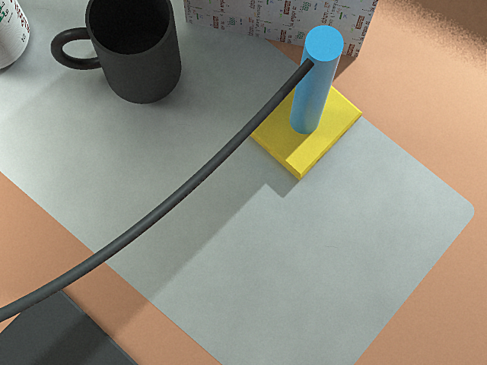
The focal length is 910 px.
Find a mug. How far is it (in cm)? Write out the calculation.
Position in the image: (128, 37)
Edge pixels: (51, 52), (179, 52)
Size in pixels = 179 - 51 = 128 px
True size ≈ 10.6 cm
Depth = focal length × true size / size in pixels = 910 × 10.6 / 128 = 75.4 cm
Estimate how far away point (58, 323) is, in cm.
76.4
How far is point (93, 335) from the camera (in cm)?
76.2
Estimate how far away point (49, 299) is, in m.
0.77
